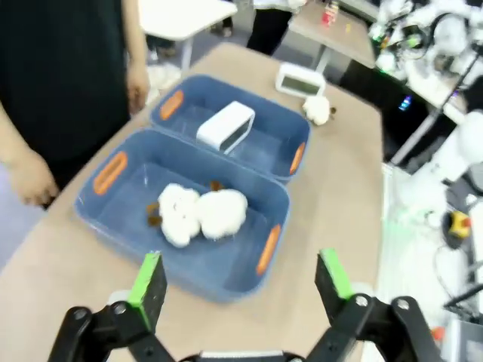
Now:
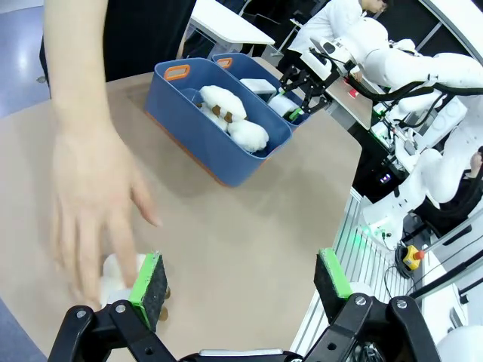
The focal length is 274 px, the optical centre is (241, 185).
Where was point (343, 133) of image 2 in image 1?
[353, 101]
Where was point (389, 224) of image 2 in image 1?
[429, 200]
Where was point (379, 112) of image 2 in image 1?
[377, 39]
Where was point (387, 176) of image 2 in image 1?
[405, 100]
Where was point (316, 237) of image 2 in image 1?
hidden
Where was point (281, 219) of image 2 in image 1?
[305, 309]
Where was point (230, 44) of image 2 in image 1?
[185, 40]
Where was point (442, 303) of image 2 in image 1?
out of view
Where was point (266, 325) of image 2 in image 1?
out of view
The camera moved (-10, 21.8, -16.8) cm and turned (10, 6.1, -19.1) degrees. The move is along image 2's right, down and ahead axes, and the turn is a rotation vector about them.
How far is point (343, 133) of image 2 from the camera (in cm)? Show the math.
Match in image 1: (353, 101)
Lens distortion: too large to triangulate
Estimated depth ≈ 106.7 cm
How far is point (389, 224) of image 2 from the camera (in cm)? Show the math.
Match in image 1: (429, 200)
Lens distortion: too large to triangulate
Estimated depth ≈ 93.7 cm
